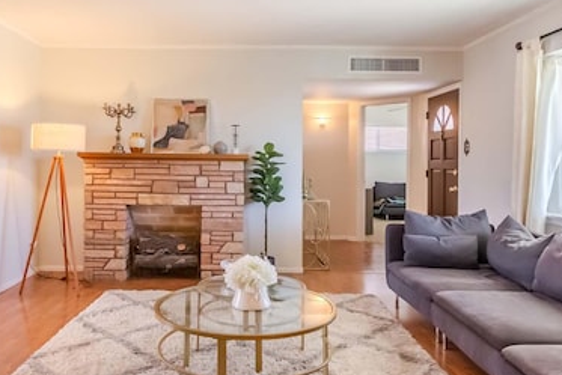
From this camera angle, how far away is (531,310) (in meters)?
2.77

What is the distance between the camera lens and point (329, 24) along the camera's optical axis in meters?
4.40

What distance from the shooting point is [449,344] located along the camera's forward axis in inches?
133

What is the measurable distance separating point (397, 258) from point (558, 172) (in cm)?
147

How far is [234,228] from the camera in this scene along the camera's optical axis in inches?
196

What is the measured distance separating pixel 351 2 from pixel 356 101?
11.4 ft

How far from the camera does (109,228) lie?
15.9 feet

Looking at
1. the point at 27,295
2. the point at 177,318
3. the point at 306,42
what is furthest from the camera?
the point at 306,42

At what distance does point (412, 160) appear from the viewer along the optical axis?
6.91 meters

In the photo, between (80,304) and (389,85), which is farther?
(389,85)

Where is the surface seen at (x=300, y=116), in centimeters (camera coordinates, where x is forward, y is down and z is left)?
(531, -79, -21)

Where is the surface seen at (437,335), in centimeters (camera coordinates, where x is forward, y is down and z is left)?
(340, 98, -104)

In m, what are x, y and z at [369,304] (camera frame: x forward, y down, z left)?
(4.19, 0.98, -0.73)

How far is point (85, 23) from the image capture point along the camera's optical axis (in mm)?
4232

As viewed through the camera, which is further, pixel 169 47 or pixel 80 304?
pixel 169 47

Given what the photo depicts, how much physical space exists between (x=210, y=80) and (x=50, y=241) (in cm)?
250

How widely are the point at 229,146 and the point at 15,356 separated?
2920mm

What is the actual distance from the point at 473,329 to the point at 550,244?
0.90 m

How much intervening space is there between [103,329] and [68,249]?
6.56 feet

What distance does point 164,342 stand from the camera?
10.4 feet

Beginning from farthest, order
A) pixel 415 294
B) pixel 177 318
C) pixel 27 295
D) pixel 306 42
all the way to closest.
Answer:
1. pixel 306 42
2. pixel 27 295
3. pixel 415 294
4. pixel 177 318

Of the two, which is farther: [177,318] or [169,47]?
[169,47]

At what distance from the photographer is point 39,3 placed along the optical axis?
3672 mm
